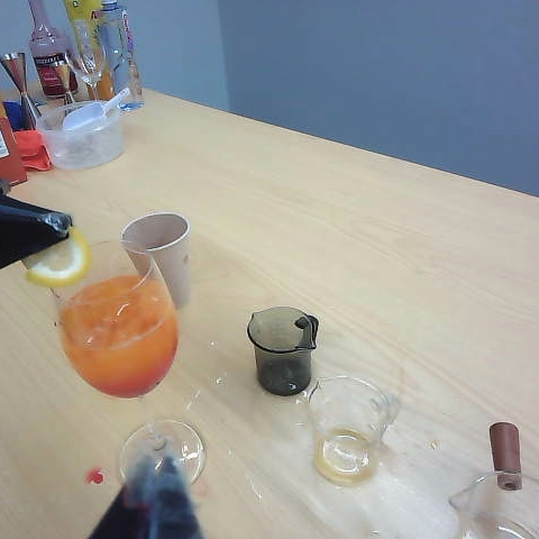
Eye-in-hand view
On which side, left or right, of the fingers is the goblet at pixel (118, 326)?
Aligning the TCP with the goblet at pixel (118, 326) requires a shift to the left.
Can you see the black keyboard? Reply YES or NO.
NO
Give the pixel coordinates of the lemon slice.
(60, 262)
